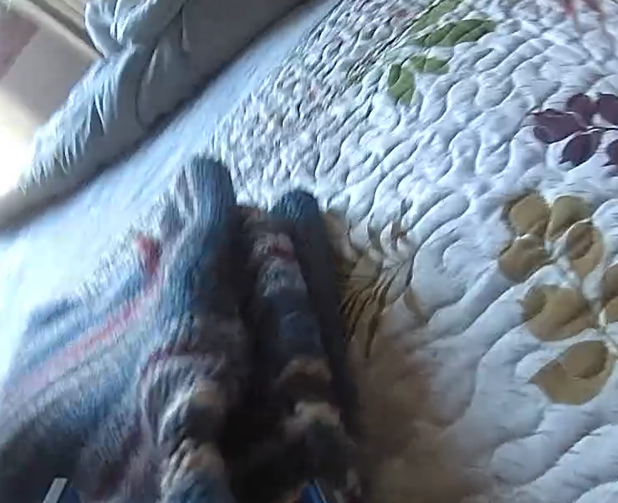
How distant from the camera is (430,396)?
7.03 inches

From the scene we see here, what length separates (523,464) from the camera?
0.454ft

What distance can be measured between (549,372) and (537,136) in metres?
0.115

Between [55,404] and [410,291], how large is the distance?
167 millimetres

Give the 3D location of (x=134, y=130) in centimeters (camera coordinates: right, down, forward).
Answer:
(-27.8, -21.1, 80.9)

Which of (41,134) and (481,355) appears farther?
(41,134)

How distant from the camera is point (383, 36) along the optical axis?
0.371 m

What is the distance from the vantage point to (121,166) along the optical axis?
821 mm

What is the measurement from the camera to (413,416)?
17.8 centimetres

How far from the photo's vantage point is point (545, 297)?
6.69 inches

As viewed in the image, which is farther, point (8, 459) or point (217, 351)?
point (8, 459)

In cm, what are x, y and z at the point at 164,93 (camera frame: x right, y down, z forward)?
(-20.6, -24.9, 74.2)

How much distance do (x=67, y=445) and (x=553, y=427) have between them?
19.3 centimetres

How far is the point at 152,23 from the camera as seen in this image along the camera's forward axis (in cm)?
67.3

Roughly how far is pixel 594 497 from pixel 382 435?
0.086 meters

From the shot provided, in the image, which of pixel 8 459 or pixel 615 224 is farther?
pixel 8 459

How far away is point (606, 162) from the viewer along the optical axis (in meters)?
0.183
